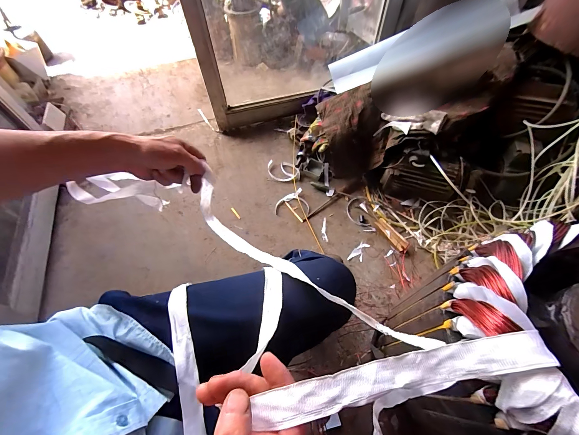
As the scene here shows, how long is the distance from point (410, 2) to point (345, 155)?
0.563 m

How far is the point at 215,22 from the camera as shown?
873 millimetres

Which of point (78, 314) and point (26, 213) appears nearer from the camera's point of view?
point (78, 314)

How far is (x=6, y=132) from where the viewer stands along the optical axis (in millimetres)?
326

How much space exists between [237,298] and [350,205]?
710 millimetres

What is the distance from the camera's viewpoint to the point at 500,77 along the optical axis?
791 millimetres

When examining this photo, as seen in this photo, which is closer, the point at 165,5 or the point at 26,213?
the point at 26,213

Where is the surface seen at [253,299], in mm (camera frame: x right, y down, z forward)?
(-52, 121, 389)

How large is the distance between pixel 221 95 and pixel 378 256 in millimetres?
905

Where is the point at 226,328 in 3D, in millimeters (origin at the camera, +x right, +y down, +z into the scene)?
(-86, 151, 363)

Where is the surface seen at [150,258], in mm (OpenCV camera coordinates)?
(-470, 136, 896)

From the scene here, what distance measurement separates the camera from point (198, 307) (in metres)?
0.384

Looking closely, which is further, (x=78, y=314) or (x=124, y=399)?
(x=78, y=314)

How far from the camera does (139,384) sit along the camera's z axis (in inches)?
12.71

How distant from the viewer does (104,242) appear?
0.980 meters

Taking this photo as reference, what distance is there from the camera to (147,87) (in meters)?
1.454

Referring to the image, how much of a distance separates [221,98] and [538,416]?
1.252 m

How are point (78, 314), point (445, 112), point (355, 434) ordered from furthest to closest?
1. point (445, 112)
2. point (355, 434)
3. point (78, 314)

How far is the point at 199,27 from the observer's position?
841 mm

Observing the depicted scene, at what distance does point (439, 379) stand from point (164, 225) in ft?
3.265

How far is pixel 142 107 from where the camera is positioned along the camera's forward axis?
1.326 metres

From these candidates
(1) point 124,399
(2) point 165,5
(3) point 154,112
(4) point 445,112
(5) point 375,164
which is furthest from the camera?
(2) point 165,5

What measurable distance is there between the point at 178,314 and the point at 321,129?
2.548ft
